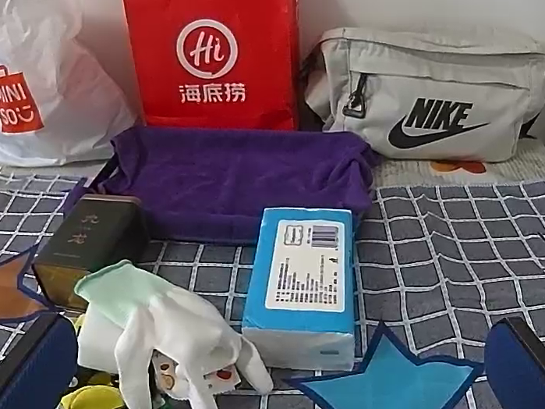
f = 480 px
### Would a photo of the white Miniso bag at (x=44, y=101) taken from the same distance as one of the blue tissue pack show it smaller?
no

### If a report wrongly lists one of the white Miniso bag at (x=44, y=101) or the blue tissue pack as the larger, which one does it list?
the blue tissue pack

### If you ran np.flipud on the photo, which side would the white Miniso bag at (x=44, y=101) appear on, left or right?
left

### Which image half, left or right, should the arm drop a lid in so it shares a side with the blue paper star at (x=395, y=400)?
right

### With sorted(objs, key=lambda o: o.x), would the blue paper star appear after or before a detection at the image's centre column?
after

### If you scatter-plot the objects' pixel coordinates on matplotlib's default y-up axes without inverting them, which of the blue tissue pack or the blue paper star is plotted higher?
the blue paper star

